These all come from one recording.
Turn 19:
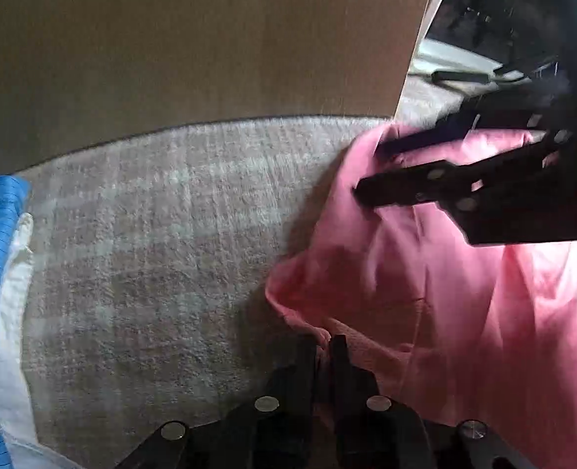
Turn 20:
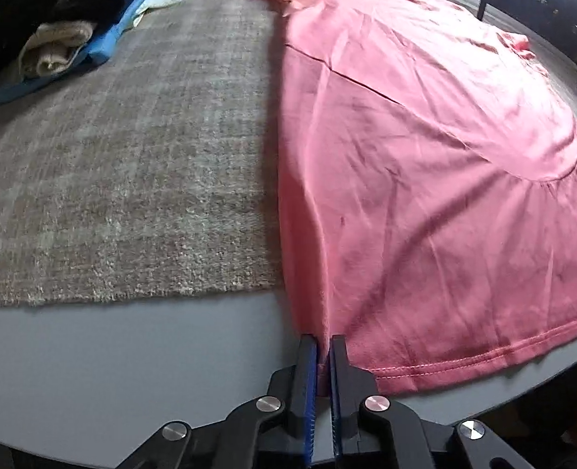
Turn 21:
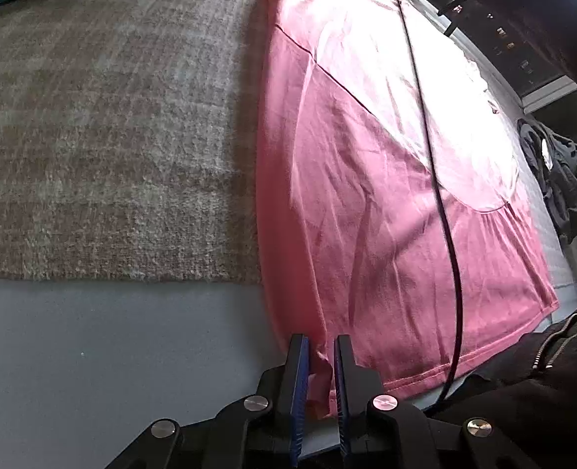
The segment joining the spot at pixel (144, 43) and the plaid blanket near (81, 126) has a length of 7 cm.
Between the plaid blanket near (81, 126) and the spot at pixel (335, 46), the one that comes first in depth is the plaid blanket near (81, 126).
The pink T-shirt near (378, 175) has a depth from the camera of 20 cm.
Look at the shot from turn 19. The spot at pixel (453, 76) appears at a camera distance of 27 cm.
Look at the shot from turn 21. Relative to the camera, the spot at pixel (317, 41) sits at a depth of 22 cm.
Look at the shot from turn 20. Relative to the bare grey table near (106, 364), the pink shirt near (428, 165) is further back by 6 cm.
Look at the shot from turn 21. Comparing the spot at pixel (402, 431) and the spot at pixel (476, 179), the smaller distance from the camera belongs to the spot at pixel (402, 431).
